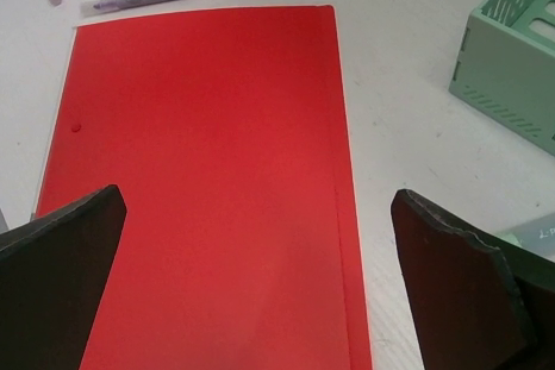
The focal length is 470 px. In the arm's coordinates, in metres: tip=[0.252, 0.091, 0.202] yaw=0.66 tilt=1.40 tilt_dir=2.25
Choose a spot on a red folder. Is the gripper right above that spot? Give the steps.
Red folder: at (209, 112)
Where the gripper would land: (305, 305)
Error right in the picture ≈ -0.075 m
Error up in the picture ≈ 0.153 m
Picture right, in the arm's axes = (cos(yaw), sin(yaw)) = (cos(0.66), sin(0.66)) = (0.790, 0.613)
Picture up, in the arm's axes = (-sin(yaw), cos(yaw)) = (-0.613, 0.790)
Move = error right × picture right + error up × picture up = -0.075 × (0.790, 0.613) + 0.153 × (-0.613, 0.790) = (-0.153, 0.075) m
New position = tip + move = (0.252, 0.091) + (-0.153, 0.075) = (0.099, 0.166) m
Length of the move = √((-0.153)² + 0.075²) = 0.170 m
Lined up (within 0.02 m)? 0.170 ≥ 0.02, so no
